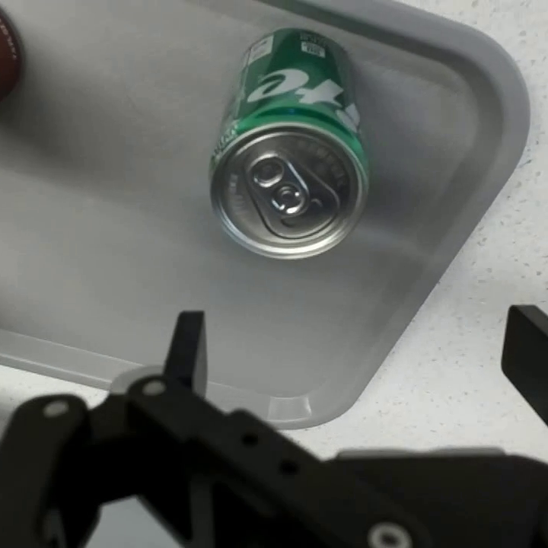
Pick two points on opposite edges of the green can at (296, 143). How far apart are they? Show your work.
Actual size: about 4.5 cm
Endpoints: (217, 143), (361, 143)
Size in pixels = 361 - 217 = 144 px
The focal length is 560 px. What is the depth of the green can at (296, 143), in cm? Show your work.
Depth = focal length * actual size / size in pixels = 560 * 4.5 / 144 = 17.5 cm
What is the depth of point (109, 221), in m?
0.32
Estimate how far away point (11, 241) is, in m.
0.34
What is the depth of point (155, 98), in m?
0.28
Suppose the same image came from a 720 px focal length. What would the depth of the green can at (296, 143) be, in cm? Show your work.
Depth = focal length * actual size / size in pixels = 720 * 4.5 / 144 = 22.5 cm
